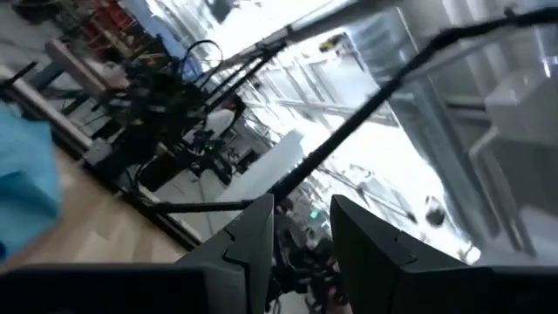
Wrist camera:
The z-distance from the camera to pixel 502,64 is 2.10 meters.
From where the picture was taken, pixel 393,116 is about 3.50 meters away.
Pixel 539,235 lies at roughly 2.70 meters from the camera.
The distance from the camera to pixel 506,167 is 2.67 meters.
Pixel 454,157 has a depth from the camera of 3.02 meters.
